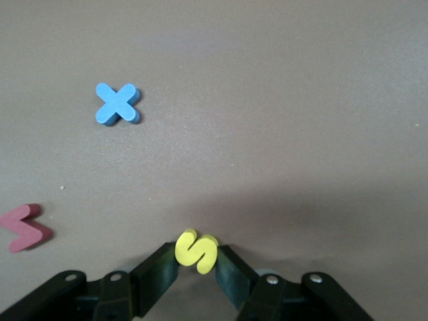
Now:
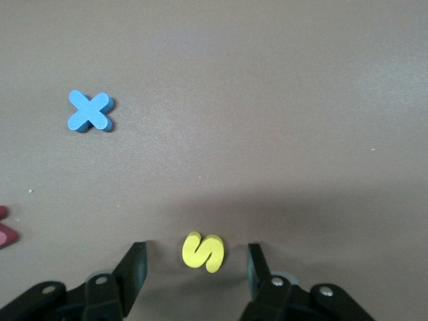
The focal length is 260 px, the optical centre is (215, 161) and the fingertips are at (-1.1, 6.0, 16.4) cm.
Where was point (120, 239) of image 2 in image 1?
[154, 232]
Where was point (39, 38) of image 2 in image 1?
[63, 35]
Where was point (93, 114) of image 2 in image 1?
[121, 106]
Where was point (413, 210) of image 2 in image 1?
out of view
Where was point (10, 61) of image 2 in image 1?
[37, 60]
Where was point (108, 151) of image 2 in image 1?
[136, 143]
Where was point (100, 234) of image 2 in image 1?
[133, 228]
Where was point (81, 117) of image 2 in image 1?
[109, 109]
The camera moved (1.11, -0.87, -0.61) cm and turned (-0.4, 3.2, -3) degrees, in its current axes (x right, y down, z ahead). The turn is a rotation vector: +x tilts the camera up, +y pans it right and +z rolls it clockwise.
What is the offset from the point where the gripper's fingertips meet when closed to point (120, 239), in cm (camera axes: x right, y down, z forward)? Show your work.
Match in image 1: (154, 232)
Lens distortion: small
Corrected for the turn = (154, 232) rotated by (0.4, -3.2, 3) degrees = (135, 227)
Disparity in x = 135 - 120 = 15 px
Pixels from centre = 135 - 215 = -80 px
Depth = (focal length * move right - pixels from centre * move ahead) / disparity = (260 * 1.11 - (-80) * (-0.61)) / 15 = (288.6 - 48.8) / 15 = 239.8 / 15 = 16.0 cm
Right of the camera = (x - centre x) * depth / focal length = (120 - 215) * 16.0 / 260 = -5.8 cm
Down from the camera = (y - centre y) * depth / focal length = (239 - 161) * 16.0 / 260 = 4.8 cm
Offset = (right, down, depth) - fingertips = (-5.8, 4.8, 16.0) - (-1.1, 6.0, 16.4) = (-4.7, -1.2, -0.4) cm
Is that point where the fingertips would close? maybe
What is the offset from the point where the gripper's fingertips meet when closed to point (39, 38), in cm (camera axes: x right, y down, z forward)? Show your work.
Match in image 1: (63, 35)
Lens distortion: small
Corrected for the turn = (63, 35) rotated by (0.4, -3.2, 3) degrees = (49, 20)
Disparity in y = 20 - 38 = -18 px
Pixels from centre = 20 - 161 = -141 px
Depth = (focal length * move down - pixels from centre * move ahead) / disparity = (260 * (-0.87) - (-141) * (-0.61)) / (-18) = (-226.2 - 86.01) / (-18) = -312.21 / (-18) = 17.3 cm
Right of the camera ~ -11.9 cm
Down from the camera ~ -8.3 cm
Offset = (right, down, depth) - fingertips = (-11.9, -8.3, 17.3) - (-1.1, 6.0, 16.4) = (-10.8, -14.3, 0.9) cm
Is that point where the fingertips would close? no
